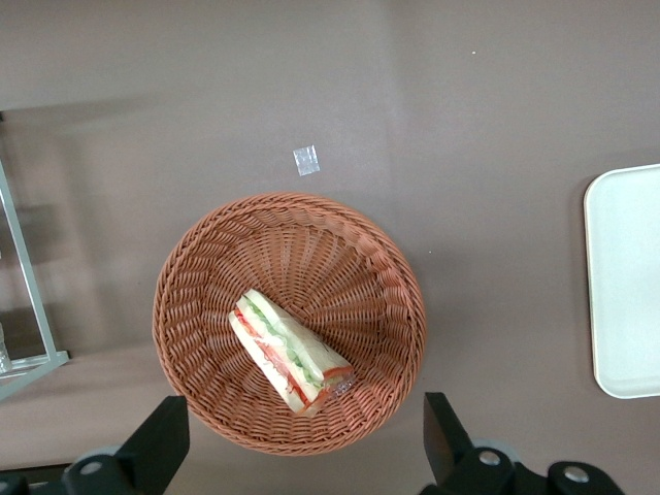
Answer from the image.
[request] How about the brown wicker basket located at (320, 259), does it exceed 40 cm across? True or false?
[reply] false
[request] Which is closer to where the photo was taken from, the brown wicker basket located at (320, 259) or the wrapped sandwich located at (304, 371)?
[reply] wrapped sandwich
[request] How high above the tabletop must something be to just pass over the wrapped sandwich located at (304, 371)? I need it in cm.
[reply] 13.1
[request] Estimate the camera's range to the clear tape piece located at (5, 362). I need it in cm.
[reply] 51.3
